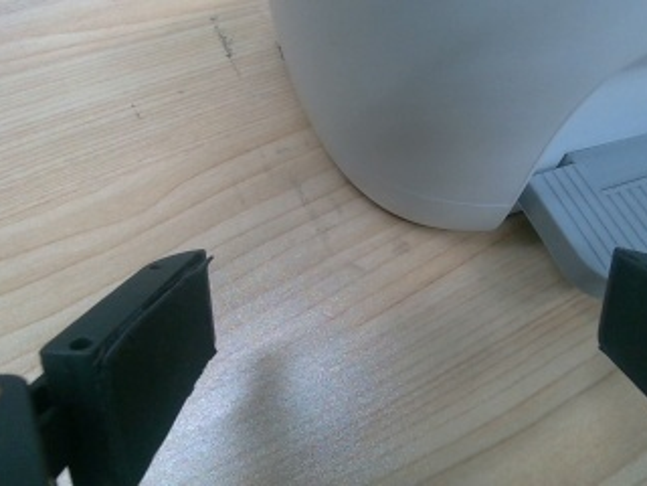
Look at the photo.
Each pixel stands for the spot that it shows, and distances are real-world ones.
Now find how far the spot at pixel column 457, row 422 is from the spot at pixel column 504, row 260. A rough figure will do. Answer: 5 cm
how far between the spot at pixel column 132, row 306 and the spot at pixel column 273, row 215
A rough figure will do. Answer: 8 cm
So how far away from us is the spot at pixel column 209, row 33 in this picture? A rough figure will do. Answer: 20 cm
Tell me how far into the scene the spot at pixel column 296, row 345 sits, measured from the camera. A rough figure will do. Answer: 13 cm
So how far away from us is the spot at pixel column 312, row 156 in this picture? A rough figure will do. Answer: 16 cm
